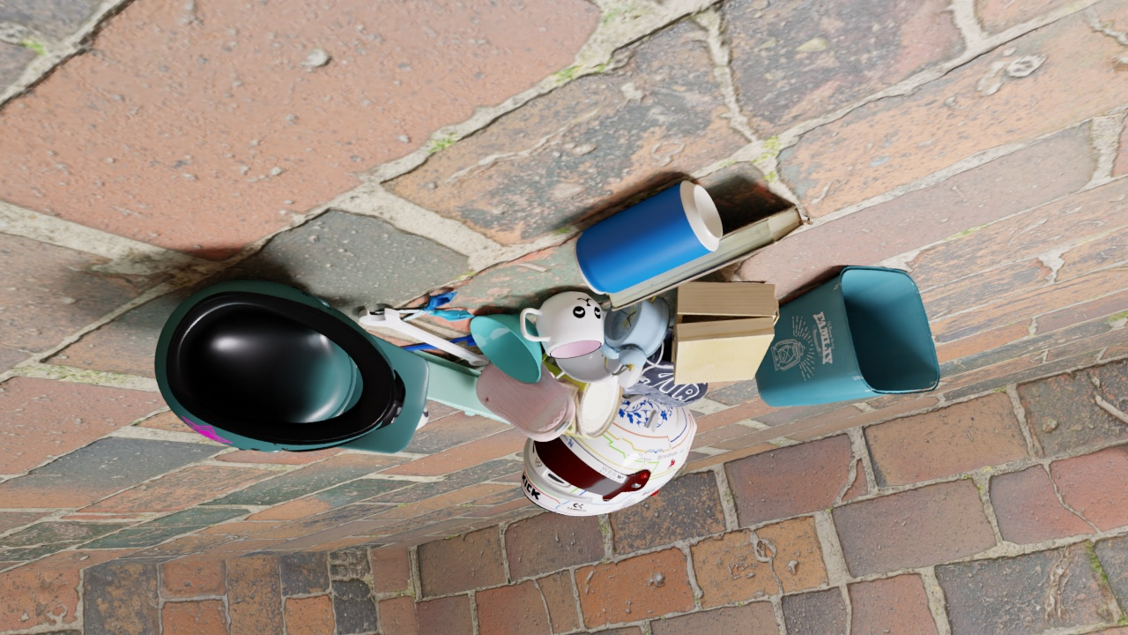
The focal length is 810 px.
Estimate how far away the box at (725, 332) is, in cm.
112.7
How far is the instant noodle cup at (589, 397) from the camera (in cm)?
123.8
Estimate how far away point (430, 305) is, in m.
1.009
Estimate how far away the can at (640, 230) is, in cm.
86.1
